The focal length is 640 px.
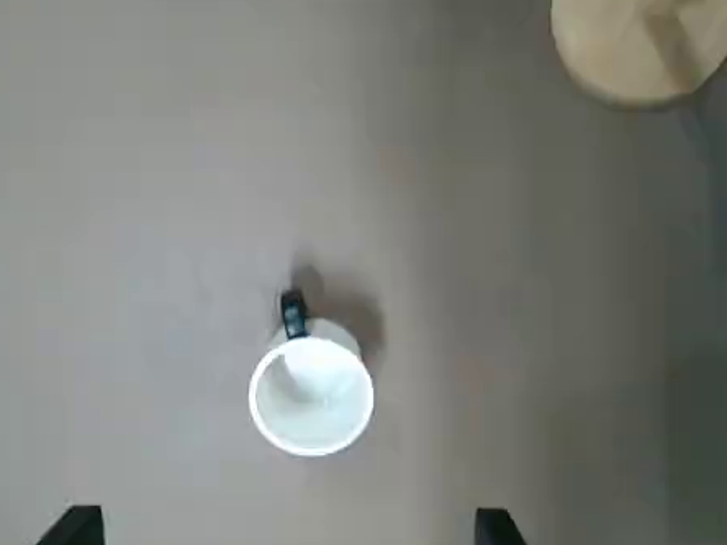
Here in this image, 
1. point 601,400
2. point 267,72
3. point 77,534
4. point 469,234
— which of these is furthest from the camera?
point 601,400

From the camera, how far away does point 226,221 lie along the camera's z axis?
534 millimetres

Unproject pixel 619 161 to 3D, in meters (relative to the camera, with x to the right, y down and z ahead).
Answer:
(0.213, -0.092, 0.547)

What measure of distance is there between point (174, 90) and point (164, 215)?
101 millimetres

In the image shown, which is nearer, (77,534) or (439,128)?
(77,534)

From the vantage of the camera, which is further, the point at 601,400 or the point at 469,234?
the point at 601,400

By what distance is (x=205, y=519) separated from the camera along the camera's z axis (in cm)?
58.3

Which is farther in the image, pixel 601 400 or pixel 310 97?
pixel 601 400

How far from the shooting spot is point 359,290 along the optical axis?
1.814 feet

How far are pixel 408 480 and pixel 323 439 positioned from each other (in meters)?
0.13

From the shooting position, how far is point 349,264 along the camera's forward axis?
548 millimetres

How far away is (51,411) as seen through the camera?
0.55m

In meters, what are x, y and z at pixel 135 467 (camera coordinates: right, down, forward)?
(-0.213, 0.181, 0.569)

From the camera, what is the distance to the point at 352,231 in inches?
21.37

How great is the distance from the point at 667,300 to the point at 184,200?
0.43 m

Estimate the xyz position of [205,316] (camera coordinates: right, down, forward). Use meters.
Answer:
(-0.138, 0.039, 0.548)

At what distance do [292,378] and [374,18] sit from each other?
1.010 feet

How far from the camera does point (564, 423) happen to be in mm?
588

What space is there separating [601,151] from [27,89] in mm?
472

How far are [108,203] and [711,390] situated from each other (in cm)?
56.1

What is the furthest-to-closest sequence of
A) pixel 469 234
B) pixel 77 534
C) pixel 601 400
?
1. pixel 601 400
2. pixel 469 234
3. pixel 77 534

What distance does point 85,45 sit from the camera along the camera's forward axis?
1.643ft

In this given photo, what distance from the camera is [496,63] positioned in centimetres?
52.6
